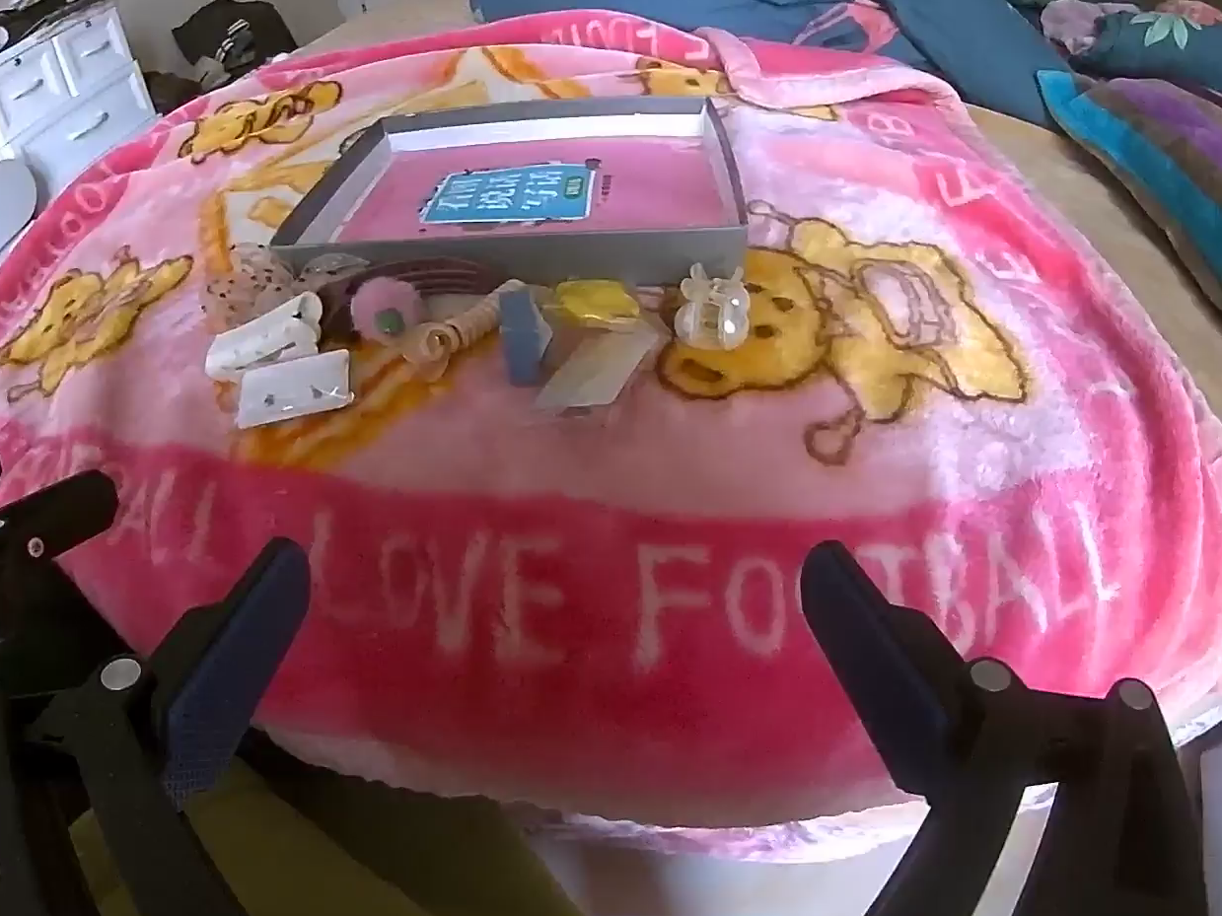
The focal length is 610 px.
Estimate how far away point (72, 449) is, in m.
0.284
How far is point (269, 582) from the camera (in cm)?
8.9
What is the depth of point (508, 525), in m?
0.239
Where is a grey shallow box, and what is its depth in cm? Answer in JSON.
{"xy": [640, 256], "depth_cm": 34.1}
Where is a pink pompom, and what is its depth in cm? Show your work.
Location: (389, 306)
Edges: (355, 326), (415, 288)
Apparent span = sqrt((415 - 355)^2 + (326 - 288)^2) = 71 px
Physical span ≈ 3.9 cm
Distance = focal length * physical span / apparent span = 610 * 3.9 / 71 = 33.5 cm
